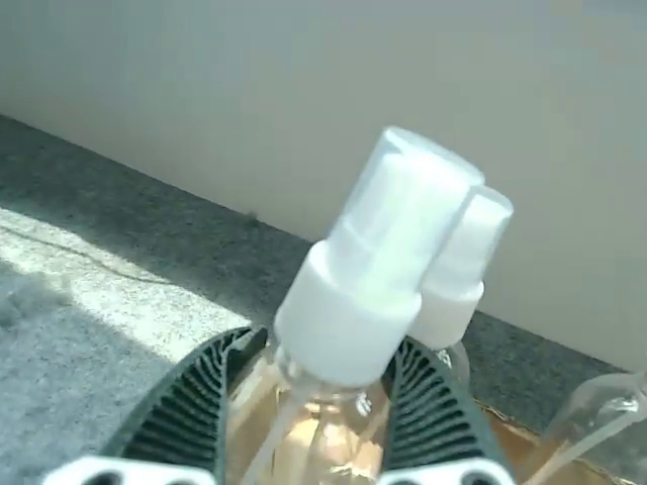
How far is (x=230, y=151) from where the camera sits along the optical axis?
1.157ft

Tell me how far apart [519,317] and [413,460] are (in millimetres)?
256

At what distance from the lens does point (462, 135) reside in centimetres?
28.0

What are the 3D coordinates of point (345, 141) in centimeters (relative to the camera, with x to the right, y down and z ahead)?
(0.7, -7.0, 31.2)

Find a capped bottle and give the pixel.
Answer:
(359, 293)

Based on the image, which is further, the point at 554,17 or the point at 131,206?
the point at 131,206

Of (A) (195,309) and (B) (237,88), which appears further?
(B) (237,88)

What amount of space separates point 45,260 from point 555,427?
0.279 metres

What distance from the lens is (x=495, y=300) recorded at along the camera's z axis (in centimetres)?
31.4

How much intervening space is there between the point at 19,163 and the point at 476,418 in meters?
0.408

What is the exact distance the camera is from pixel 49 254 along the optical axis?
27.9 cm

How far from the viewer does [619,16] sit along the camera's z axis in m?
0.226

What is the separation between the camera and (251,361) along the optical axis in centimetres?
11.0

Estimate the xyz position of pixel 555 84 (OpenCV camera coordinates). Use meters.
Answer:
(0.120, -0.087, 0.250)

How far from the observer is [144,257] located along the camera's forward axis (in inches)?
11.64

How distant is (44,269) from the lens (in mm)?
267

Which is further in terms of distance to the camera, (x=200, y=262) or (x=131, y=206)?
(x=131, y=206)

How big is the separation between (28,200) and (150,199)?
80mm
